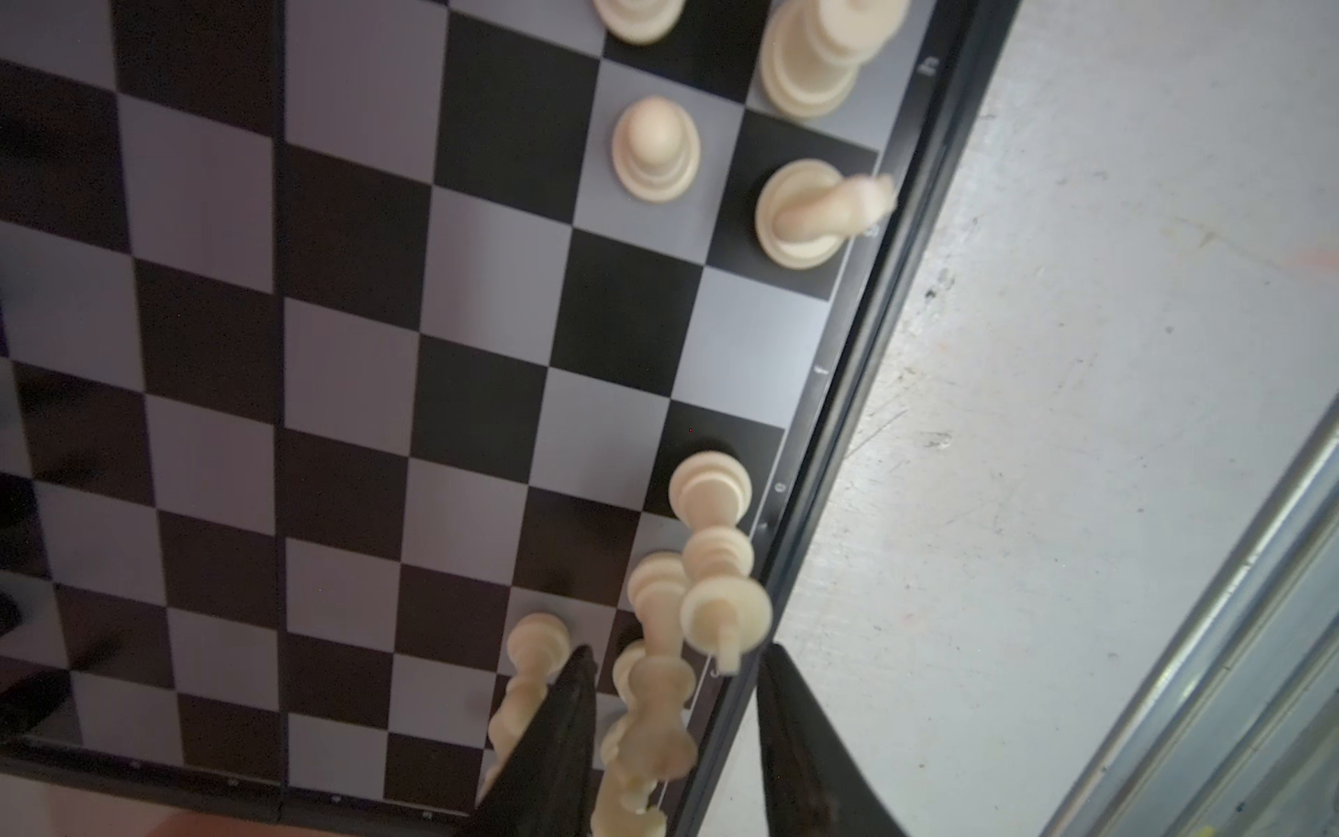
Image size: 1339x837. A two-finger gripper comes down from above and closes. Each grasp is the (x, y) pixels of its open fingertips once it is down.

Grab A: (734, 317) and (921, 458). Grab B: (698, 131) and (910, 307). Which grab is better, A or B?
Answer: B

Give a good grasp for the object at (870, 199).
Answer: [[791, 116], [808, 322]]

